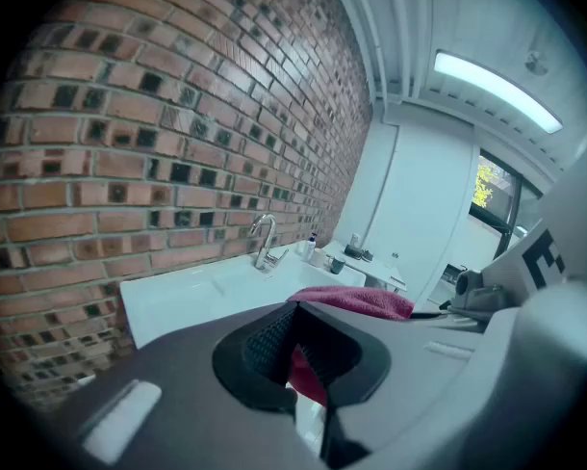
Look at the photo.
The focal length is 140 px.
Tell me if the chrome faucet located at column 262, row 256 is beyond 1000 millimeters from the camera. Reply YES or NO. NO
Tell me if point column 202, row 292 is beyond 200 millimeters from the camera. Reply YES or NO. YES
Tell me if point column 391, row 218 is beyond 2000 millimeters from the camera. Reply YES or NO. NO
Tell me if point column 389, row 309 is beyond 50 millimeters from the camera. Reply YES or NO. YES
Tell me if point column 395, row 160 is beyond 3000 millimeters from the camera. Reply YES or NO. NO
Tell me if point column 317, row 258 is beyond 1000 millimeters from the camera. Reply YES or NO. NO
